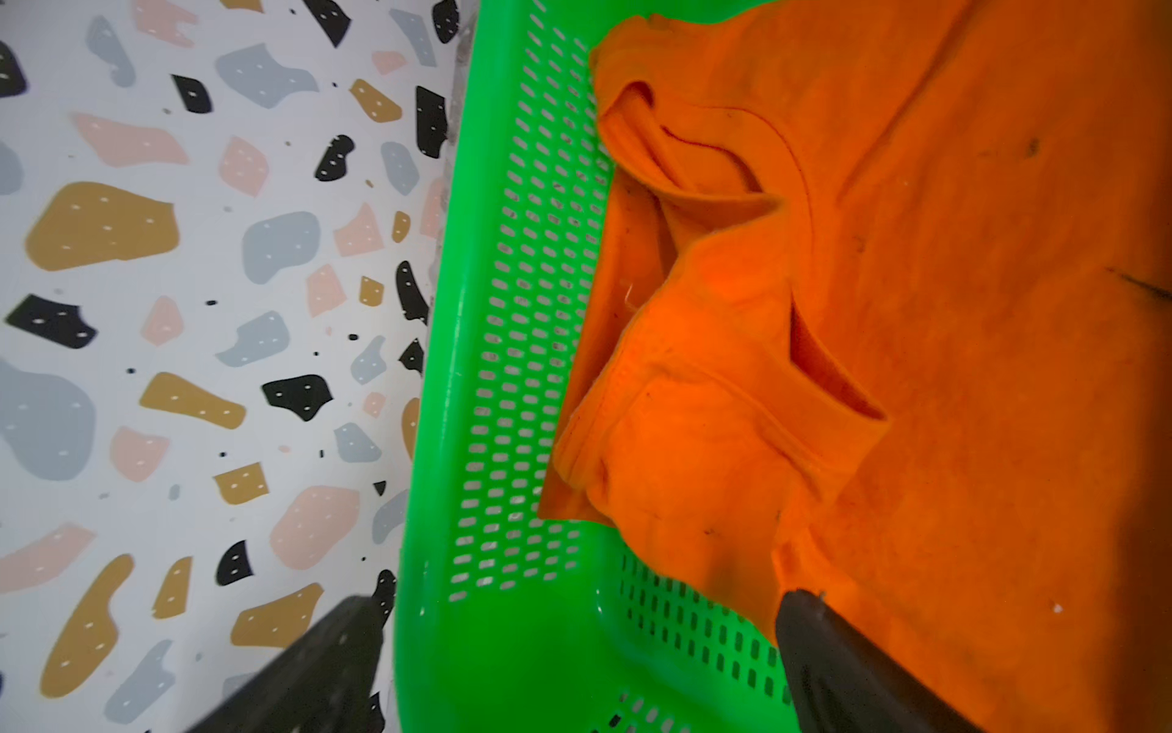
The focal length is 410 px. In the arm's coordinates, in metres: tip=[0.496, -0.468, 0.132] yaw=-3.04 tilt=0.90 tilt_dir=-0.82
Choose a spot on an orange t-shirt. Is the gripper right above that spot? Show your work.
Orange t-shirt: pixel (868, 398)
Where the gripper would land: (706, 554)
Offset right in the image ≈ 0.058 m
Offset up in the image ≈ 0.052 m
Image right, in the arm's axes = (cos(yaw), sin(yaw)) = (cos(-3.04), sin(-3.04)) = (-0.995, -0.101)
Image up, in the arm's axes = (-sin(yaw), cos(yaw)) = (0.101, -0.995)
Move = offset right · image right + offset up · image up = 0.058 · (-0.995, -0.101) + 0.052 · (0.101, -0.995) = (-0.052, -0.058) m
Target = tip + move = (0.496, -0.468) + (-0.052, -0.058) = (0.444, -0.526) m
Length of the move = √((-0.052)² + (-0.058)²) = 0.078 m
Lined up (within 0.02 m)? 0.078 ≥ 0.02, so no
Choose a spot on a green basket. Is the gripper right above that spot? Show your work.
Green basket: pixel (547, 637)
Where the gripper would land: (706, 554)
Offset right in the image ≈ -0.078 m
Offset up in the image ≈ -0.041 m
Image right, in the arm's axes = (cos(yaw), sin(yaw)) = (cos(-3.04), sin(-3.04)) = (-0.995, -0.101)
Image up, in the arm's axes = (-sin(yaw), cos(yaw)) = (0.101, -0.995)
Move = offset right · image right + offset up · image up = -0.078 · (-0.995, -0.101) + (-0.041) · (0.101, -0.995) = (0.073, 0.049) m
Target = tip + move = (0.496, -0.468) + (0.073, 0.049) = (0.569, -0.419) m
Length of the move = √(0.073² + 0.049²) = 0.088 m
Lined up (within 0.02 m)? 0.088 ≥ 0.02, so no
